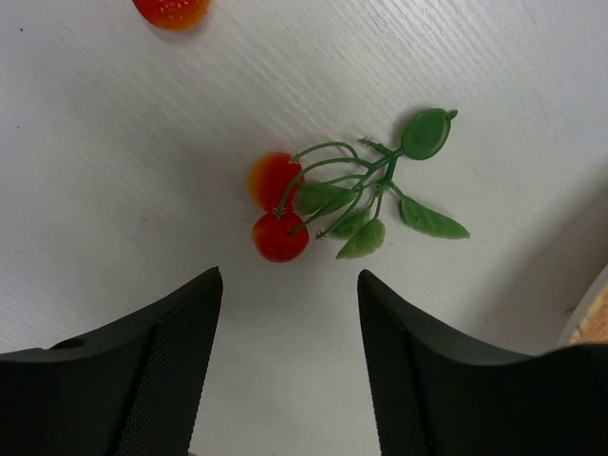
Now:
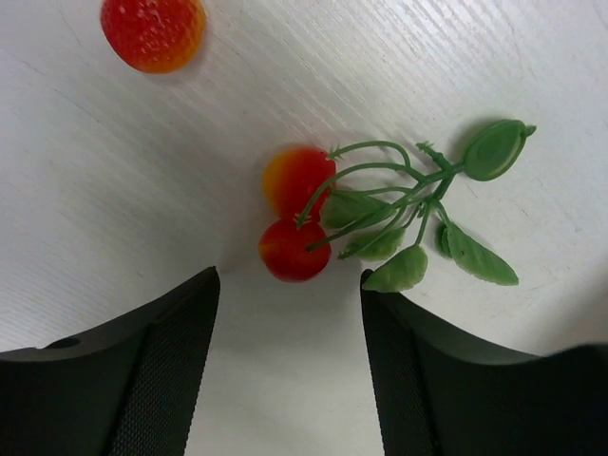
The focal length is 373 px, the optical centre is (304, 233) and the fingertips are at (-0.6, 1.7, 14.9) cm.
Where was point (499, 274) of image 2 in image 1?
[449, 231]
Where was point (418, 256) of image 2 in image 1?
[377, 226]
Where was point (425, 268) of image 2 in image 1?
[383, 234]
